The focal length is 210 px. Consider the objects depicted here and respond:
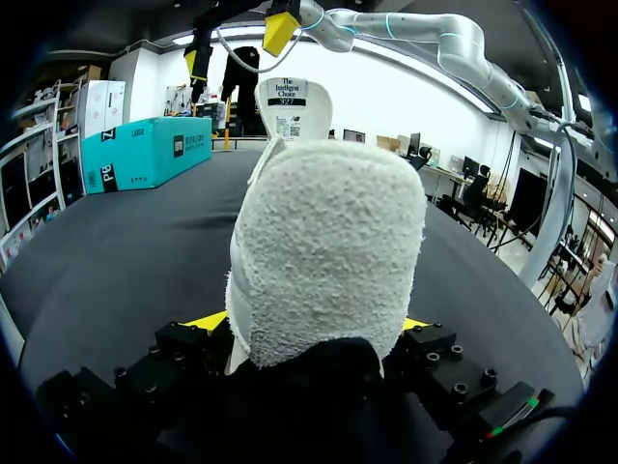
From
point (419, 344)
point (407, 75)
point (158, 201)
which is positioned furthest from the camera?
point (407, 75)

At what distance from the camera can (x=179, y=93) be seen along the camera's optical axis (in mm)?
2240

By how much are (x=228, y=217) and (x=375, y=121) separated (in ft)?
11.112

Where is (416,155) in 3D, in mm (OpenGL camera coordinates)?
(1688, 1260, -2632)

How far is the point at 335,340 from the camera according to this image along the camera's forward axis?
0.057 metres

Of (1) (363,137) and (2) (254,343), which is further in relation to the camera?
(1) (363,137)

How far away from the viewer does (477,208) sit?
2171 mm

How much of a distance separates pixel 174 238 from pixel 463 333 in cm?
31.5

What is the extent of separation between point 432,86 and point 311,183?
4.415 meters

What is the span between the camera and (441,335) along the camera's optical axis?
0.204 feet

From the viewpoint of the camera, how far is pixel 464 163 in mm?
3084

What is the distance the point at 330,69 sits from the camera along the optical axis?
234.9 centimetres

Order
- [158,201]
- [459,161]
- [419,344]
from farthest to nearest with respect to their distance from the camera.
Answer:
[459,161] > [158,201] > [419,344]

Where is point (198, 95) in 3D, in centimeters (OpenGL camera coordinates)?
(-133.2, 174.2, -179.0)

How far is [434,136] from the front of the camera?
2985 mm

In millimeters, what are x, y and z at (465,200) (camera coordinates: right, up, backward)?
(2266, 521, -2225)

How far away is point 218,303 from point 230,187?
0.293 metres

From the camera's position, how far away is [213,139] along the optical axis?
2.278m

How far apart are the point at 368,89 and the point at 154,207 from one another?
3.486 m

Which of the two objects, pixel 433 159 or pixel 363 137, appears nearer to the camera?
pixel 363 137

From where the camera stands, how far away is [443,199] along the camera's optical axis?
263.2cm

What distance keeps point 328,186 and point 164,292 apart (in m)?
0.160

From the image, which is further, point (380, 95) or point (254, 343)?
point (380, 95)
